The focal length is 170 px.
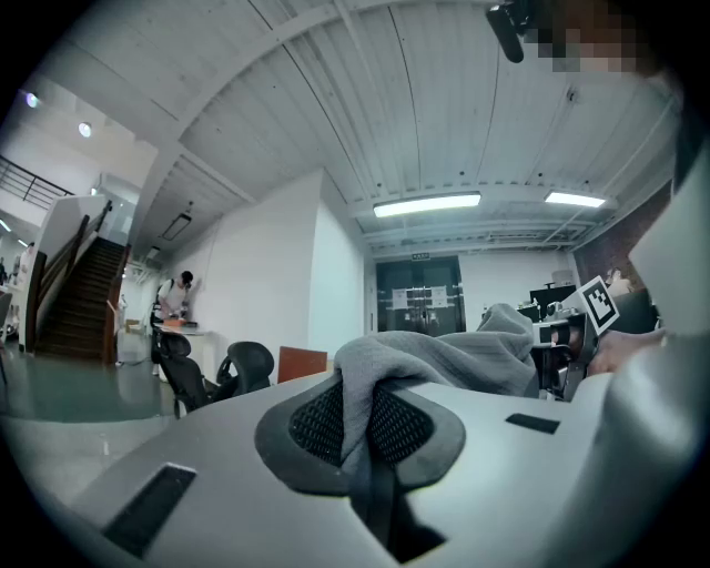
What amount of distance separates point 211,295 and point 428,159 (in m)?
3.199

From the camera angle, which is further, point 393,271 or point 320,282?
point 393,271

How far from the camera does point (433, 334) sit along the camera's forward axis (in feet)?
10.687

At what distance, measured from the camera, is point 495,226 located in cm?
220.1

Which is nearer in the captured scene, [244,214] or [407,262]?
[244,214]

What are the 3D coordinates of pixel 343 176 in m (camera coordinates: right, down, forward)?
(-0.118, -1.332, 1.831)

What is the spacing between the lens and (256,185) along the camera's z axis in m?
1.847

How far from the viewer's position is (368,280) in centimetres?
352.8

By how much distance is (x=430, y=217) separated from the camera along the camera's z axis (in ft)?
8.340

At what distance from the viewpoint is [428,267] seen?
3602mm

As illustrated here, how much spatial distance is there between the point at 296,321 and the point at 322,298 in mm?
310

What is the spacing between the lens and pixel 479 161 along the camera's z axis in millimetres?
1372

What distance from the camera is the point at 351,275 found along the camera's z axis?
225.1 centimetres

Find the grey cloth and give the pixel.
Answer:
(357,414)

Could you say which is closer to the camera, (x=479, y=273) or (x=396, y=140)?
(x=396, y=140)

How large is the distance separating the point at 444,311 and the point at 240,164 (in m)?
4.196

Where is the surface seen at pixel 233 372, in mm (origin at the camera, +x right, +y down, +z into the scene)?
(-1290, 932, 1471)

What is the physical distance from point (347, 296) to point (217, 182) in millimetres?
2335
